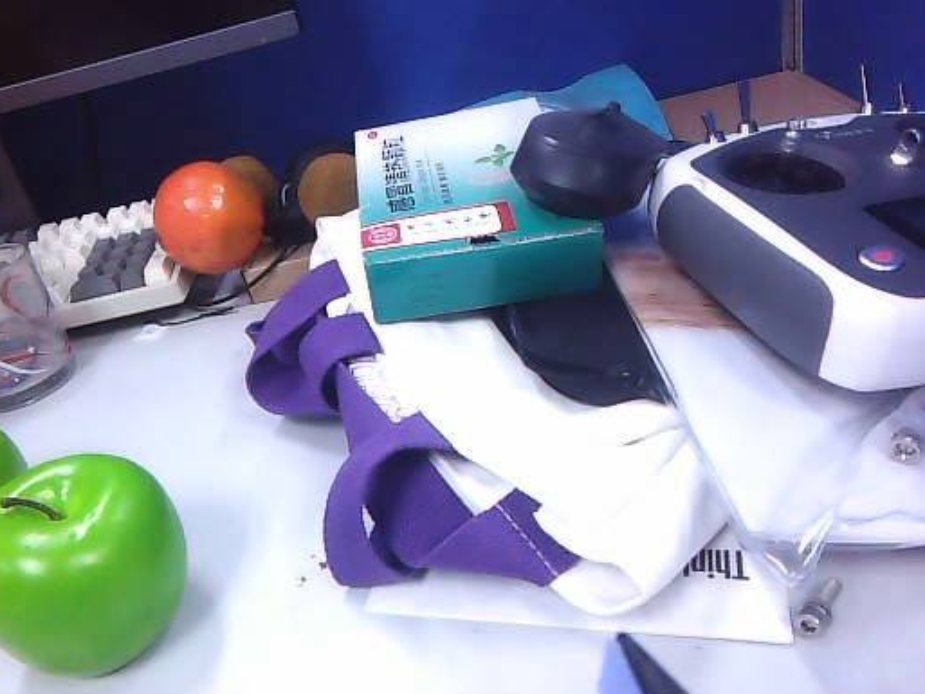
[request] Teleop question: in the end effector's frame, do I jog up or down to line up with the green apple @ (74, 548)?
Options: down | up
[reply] down
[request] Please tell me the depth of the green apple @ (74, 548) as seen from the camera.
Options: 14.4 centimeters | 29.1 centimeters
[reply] 29.1 centimeters
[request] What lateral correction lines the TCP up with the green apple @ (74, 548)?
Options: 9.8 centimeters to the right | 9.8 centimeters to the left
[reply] 9.8 centimeters to the left
